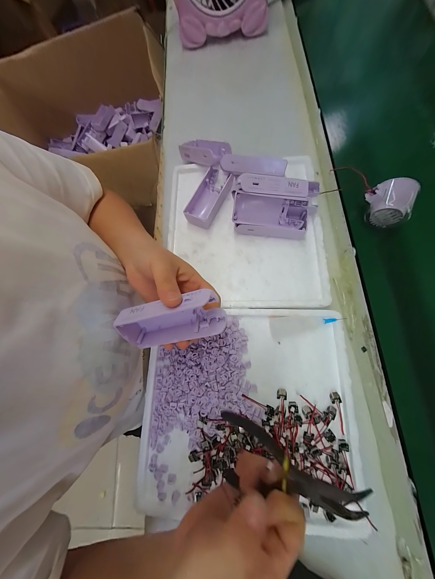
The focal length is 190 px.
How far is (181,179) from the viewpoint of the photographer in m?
0.367

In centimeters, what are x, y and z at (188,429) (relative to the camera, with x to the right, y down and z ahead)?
(-3.9, 18.8, 25.0)

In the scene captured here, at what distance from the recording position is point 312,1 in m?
0.537

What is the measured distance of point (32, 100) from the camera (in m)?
0.670

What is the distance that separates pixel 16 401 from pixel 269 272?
0.306 metres

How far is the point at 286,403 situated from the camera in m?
0.248

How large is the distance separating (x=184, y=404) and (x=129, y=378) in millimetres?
85

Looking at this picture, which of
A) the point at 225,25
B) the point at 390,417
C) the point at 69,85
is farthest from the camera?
the point at 69,85

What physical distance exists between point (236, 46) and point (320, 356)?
0.718 metres

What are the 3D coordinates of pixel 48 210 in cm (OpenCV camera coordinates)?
(-17.8, -8.4, 19.7)

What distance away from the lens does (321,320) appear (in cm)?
26.4

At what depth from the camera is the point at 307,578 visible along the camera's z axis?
205 mm

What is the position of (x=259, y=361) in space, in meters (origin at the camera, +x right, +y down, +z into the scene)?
(0.060, 0.103, 0.267)

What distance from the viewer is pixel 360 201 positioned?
338 mm

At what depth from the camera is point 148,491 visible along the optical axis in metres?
0.239

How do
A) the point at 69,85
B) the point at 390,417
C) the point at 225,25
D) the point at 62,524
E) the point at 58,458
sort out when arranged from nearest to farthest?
the point at 58,458 → the point at 62,524 → the point at 390,417 → the point at 225,25 → the point at 69,85

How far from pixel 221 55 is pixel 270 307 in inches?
26.00

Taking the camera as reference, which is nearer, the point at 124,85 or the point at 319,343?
the point at 319,343

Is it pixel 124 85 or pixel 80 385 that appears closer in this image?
pixel 80 385

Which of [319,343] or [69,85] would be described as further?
[69,85]

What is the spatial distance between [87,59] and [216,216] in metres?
0.839

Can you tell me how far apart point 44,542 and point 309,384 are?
0.309m

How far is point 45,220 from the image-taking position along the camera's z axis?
189 millimetres
